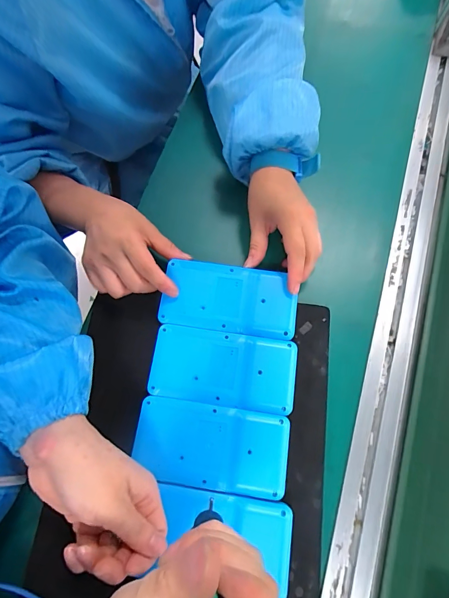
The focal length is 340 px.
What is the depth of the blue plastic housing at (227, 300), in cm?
34.2
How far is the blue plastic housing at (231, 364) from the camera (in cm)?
32.4
